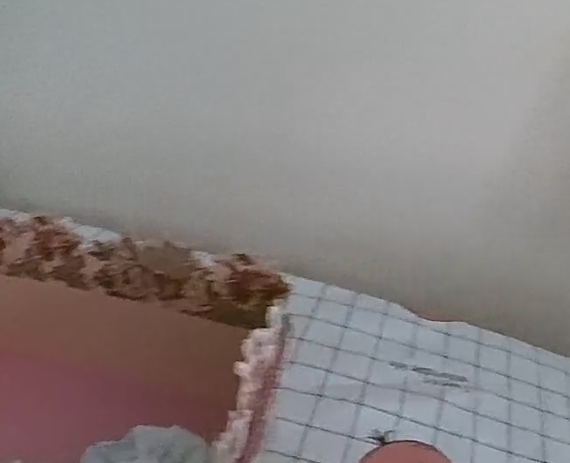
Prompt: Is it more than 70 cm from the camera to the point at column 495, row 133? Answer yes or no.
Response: No

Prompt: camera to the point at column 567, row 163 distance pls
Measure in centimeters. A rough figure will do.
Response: 44 cm

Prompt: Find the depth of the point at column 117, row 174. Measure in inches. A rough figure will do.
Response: 23 in

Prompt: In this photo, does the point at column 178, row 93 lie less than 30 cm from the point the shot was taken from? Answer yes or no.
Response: No

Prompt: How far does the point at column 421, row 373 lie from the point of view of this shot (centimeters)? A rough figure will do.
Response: 40 cm

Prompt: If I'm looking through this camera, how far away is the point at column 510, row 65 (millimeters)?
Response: 428 mm

